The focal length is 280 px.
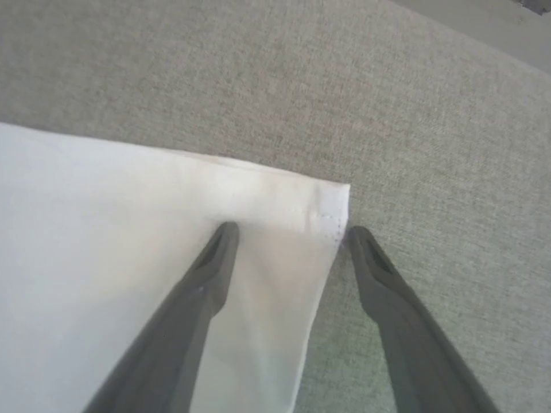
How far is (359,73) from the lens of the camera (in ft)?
0.340

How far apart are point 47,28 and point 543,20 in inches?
26.04

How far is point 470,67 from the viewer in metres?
0.108

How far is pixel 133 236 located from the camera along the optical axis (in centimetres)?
9.4

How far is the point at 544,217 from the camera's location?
104 millimetres

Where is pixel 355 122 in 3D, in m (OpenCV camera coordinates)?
(0.029, -0.030, 0.100)

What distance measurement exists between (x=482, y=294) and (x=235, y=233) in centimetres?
9.3

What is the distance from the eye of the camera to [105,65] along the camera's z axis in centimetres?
9.5

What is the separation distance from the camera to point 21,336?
94mm

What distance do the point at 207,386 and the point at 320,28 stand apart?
0.443 feet

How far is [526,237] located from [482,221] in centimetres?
2.0

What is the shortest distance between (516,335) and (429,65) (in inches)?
4.26

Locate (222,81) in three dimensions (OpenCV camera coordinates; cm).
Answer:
(-1.8, -4.4, 9.8)

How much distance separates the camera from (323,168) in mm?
98

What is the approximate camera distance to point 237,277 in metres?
0.096

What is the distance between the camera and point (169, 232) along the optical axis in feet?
0.310

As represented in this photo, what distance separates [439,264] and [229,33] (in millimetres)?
112

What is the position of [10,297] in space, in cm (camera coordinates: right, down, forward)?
(-8.9, 3.0, 9.3)
